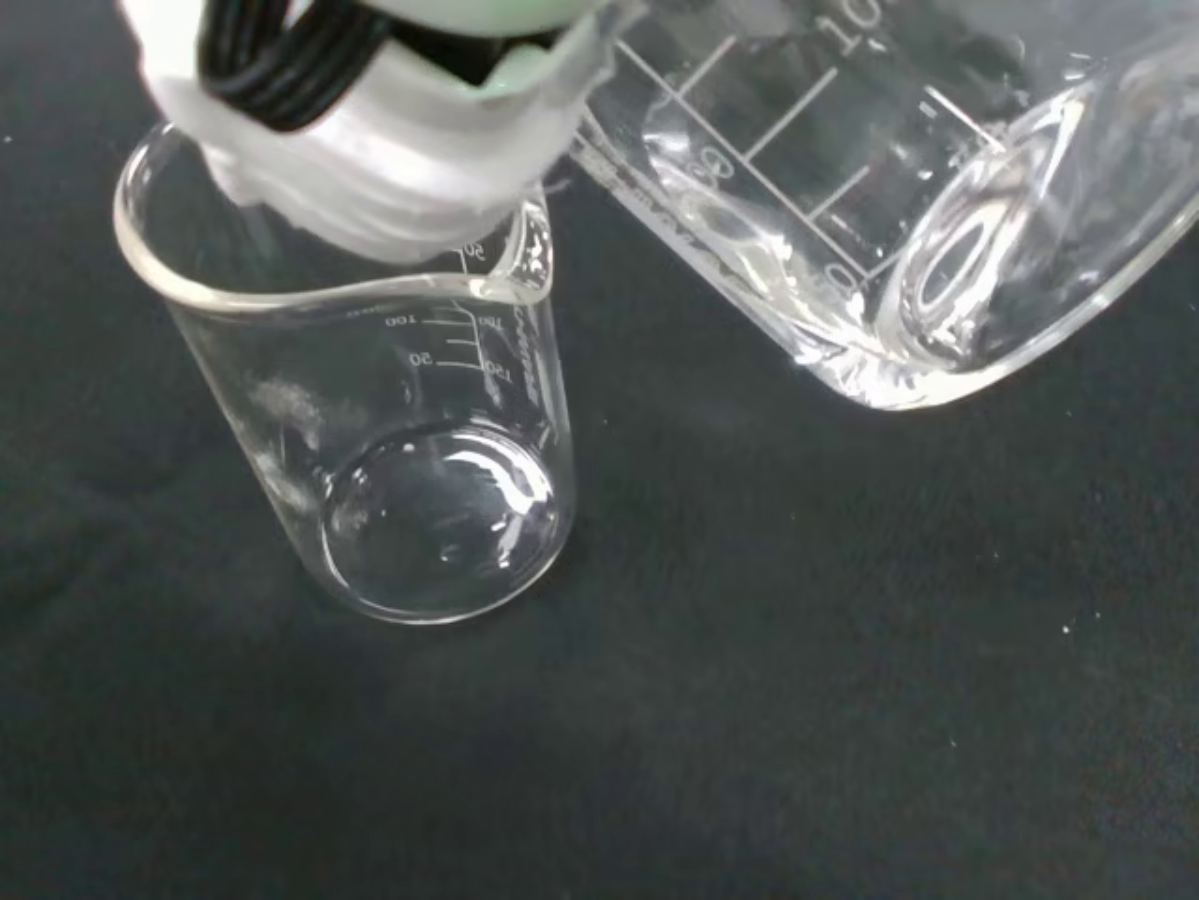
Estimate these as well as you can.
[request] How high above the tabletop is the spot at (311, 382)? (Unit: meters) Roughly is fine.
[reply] 0.08 meters
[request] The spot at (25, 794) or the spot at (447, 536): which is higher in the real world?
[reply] The spot at (447, 536)
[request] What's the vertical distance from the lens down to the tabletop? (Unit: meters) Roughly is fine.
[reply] 0.21 meters
